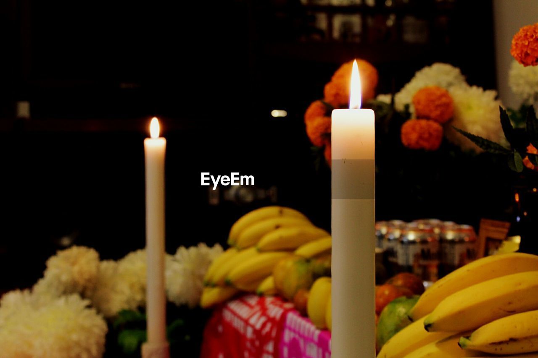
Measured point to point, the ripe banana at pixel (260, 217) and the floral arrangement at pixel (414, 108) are 0.40 m apart.
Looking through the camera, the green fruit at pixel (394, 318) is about 1.15 m away.
